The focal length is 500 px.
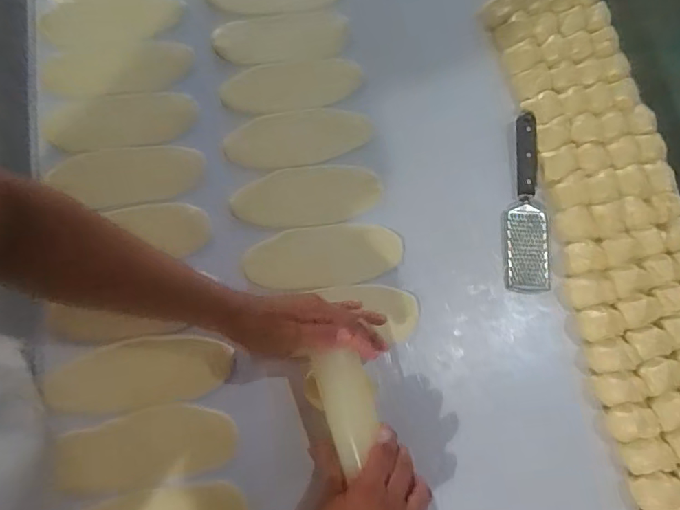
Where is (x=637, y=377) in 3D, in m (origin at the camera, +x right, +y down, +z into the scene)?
(0.330, 0.136, 0.535)

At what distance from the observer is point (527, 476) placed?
0.537 m

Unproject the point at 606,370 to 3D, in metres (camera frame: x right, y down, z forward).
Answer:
(0.300, 0.130, 0.545)

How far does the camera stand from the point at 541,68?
66.2 cm

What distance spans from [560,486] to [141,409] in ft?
1.512

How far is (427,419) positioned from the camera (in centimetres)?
54.5

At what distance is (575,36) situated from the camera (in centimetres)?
67.7

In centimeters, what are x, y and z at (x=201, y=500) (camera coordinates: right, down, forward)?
(-14.1, 25.2, 51.2)

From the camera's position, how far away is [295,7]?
72.0 cm

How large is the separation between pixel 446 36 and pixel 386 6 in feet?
0.325

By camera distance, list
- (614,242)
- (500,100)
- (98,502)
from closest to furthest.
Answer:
(98,502) < (614,242) < (500,100)

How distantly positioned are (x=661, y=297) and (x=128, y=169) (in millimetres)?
655

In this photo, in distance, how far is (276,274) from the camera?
58.9cm

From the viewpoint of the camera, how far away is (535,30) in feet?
2.218

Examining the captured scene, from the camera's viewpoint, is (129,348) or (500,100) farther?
(500,100)

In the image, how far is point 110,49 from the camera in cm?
68.9

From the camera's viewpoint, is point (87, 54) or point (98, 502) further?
point (87, 54)

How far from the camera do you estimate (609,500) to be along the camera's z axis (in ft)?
1.694

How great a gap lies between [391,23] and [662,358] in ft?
1.806

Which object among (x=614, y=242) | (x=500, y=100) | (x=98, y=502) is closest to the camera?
(x=98, y=502)

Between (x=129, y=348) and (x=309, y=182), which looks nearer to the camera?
(x=129, y=348)

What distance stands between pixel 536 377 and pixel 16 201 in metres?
0.543

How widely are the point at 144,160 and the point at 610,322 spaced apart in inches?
23.20
